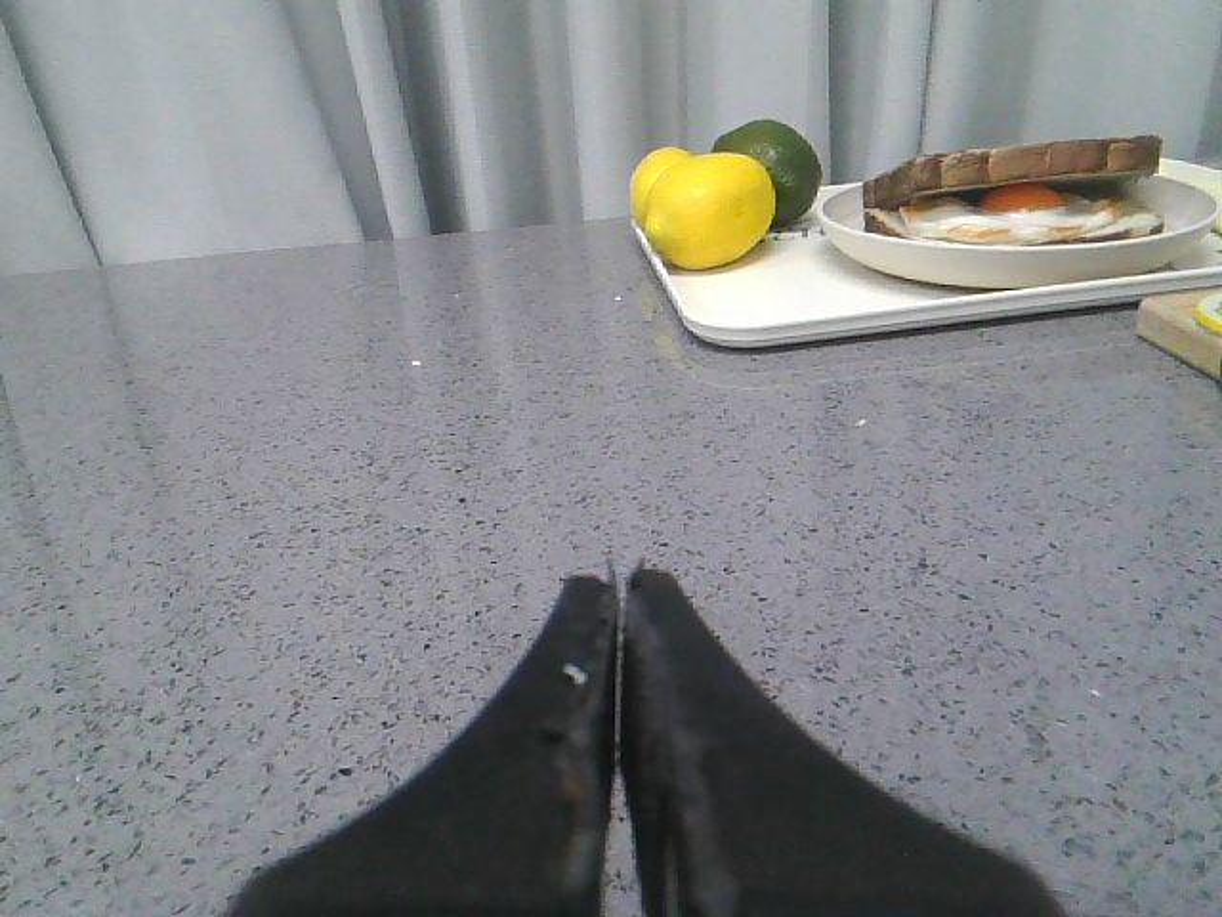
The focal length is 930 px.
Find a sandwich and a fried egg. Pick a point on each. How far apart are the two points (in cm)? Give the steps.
Sandwich: at (1054, 191), depth ≈ 49.5 cm
Fried egg: at (1016, 214), depth ≈ 48.1 cm
Offset across the image ≈ 3.0 cm
Depth offset = 49.5 − 48.1 = 1.4 cm
Total distance = √(offset across the image² + depth offset²) = √(3.0² + 1.4²) = 3.3 cm
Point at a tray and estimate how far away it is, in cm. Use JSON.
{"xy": [795, 291], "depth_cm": 49.0}
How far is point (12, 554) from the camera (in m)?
0.31
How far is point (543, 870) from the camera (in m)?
0.06
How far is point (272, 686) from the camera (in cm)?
23.8
